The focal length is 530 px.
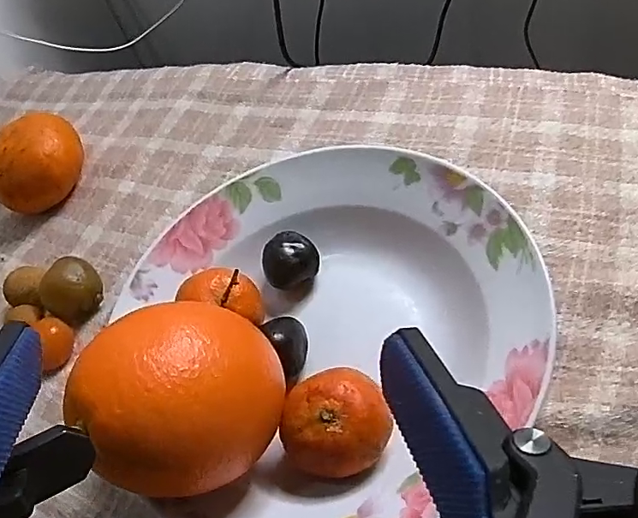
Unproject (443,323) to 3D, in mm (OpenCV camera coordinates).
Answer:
(50, 26, 207)

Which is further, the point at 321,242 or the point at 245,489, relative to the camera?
the point at 321,242

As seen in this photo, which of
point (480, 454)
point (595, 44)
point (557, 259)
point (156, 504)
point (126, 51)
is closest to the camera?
point (480, 454)

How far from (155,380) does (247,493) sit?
0.065 metres

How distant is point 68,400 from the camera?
0.464 feet

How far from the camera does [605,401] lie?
0.178 metres

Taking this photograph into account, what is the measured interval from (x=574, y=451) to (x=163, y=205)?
0.252m

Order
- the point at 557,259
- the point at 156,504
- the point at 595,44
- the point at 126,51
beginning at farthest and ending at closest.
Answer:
the point at 126,51
the point at 595,44
the point at 557,259
the point at 156,504

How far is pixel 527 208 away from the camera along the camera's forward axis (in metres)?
0.239

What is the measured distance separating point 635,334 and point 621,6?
0.295 m

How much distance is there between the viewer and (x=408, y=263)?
22.6cm

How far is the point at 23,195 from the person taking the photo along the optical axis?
0.299m

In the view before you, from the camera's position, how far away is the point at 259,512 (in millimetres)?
167

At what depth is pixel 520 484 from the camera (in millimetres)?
78

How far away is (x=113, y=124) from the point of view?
0.368 meters

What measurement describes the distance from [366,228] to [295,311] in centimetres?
4.9

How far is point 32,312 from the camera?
0.254m

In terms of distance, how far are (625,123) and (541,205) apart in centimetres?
8.0

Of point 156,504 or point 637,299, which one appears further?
point 637,299

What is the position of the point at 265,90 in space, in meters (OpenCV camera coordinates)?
(-0.035, -0.114, 0.344)

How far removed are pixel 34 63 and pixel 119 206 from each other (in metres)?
0.315

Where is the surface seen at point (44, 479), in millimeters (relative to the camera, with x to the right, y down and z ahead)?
(-70, 62, 119)

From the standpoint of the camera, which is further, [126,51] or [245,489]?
[126,51]
